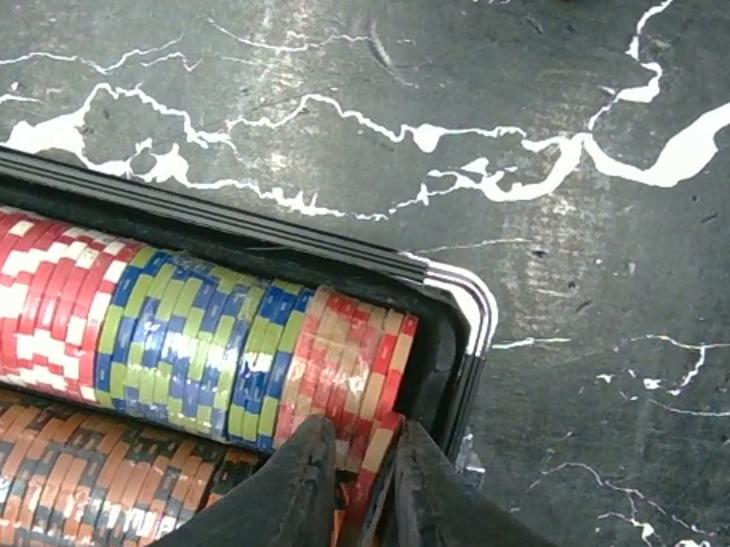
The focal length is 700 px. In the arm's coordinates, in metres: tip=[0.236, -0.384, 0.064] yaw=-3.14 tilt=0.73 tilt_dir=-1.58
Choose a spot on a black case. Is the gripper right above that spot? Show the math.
Black case: pixel (260, 243)
Going straight down, the gripper lands at: (362, 427)
Error right in the picture ≈ -0.023 m
Error up in the picture ≈ 0.039 m
Picture right, in the arm's axes = (cos(yaw), sin(yaw)) = (cos(-3.14), sin(-3.14)) = (-1.000, -0.002)
Picture up, in the arm's axes = (-sin(yaw), cos(yaw)) = (0.002, -1.000)
Move = error right × picture right + error up × picture up = -0.023 × (-1.000, -0.002) + 0.039 × (0.002, -1.000) = (0.023, -0.039) m
Goal = tip + move = (0.236, -0.384) + (0.023, -0.039) = (0.259, -0.423) m
Distance to move = √(0.023² + (-0.039)²) = 0.045 m
Lined up (within 0.02 m)? 0.045 ≥ 0.02, so no
